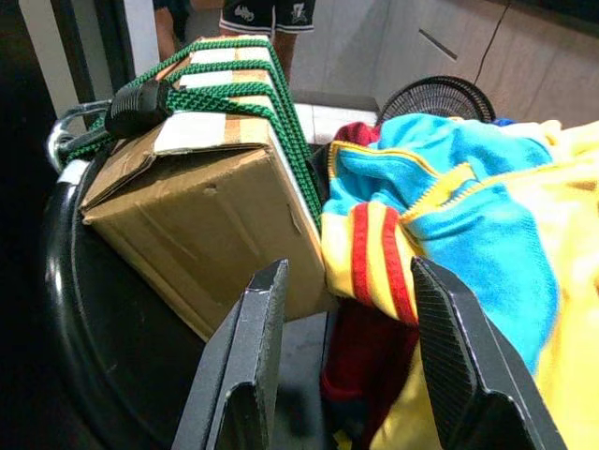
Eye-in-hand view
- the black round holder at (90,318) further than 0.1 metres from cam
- yes
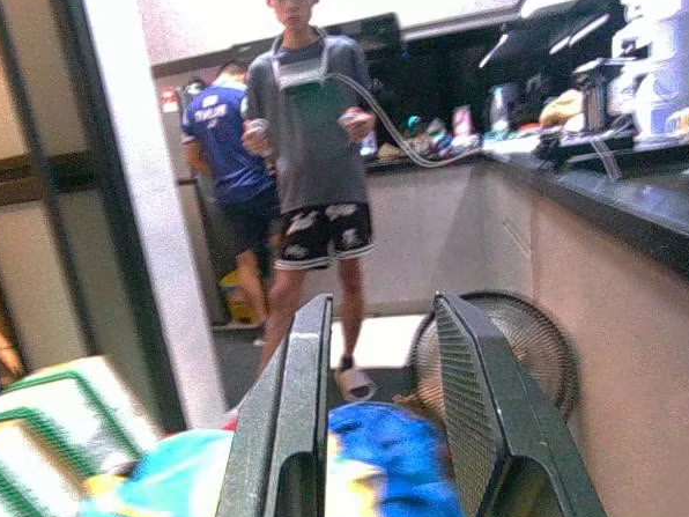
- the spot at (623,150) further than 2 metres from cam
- no
